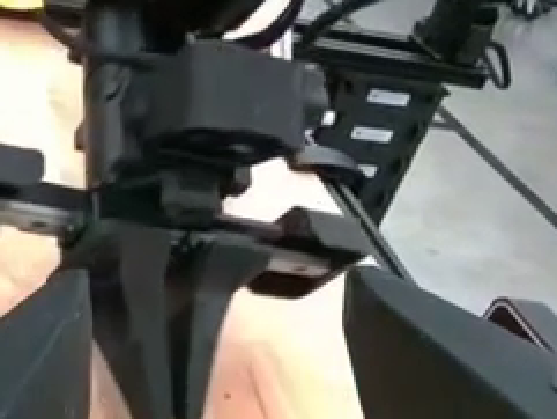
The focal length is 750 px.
How far is it from the surface at x=86, y=244 over to the surface at x=333, y=383? 150 millimetres
By how much does the camera's distance to the surface at x=449, y=130 exceed its distance to the surface at x=507, y=357? 2969 millimetres
Could you estimate how far the surface at x=537, y=218 is from the camera? 2632 millimetres
distance from camera to the surface at x=333, y=383? 363 millimetres
What's the distance from my viewpoint to the surface at x=86, y=244? 266 millimetres
Checking: how far is the surface at x=12, y=241 from my camera right now? 367 millimetres
Can you tell how far the surface at x=264, y=91 is from the camera? 260 millimetres
